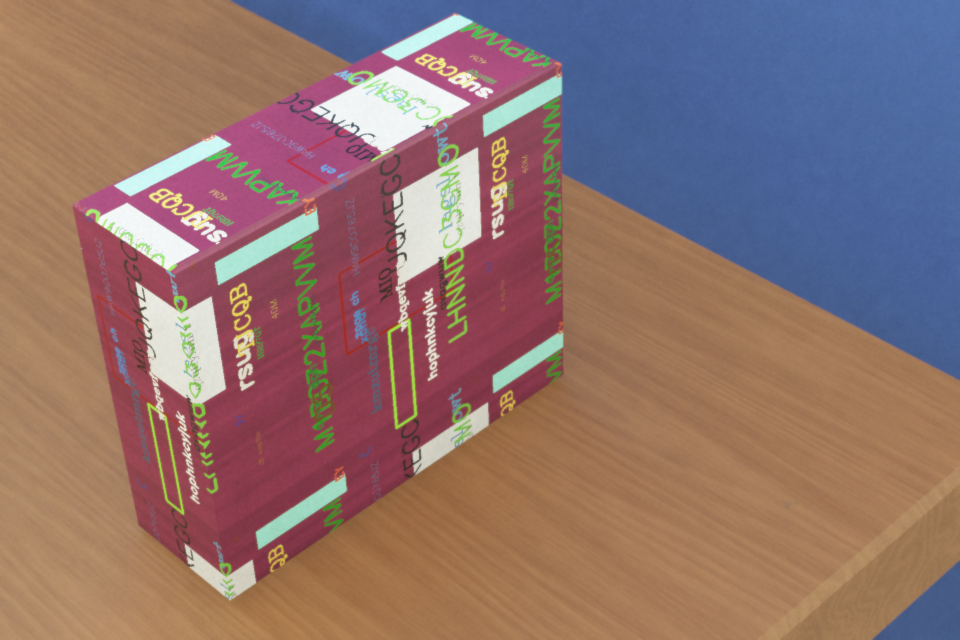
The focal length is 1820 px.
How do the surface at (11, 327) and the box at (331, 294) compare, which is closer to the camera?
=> box at (331, 294)
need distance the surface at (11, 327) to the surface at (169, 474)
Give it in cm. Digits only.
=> 9.3
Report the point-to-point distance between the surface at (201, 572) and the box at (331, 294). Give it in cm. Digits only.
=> 6.1
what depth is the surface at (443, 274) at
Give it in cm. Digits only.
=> 33.9
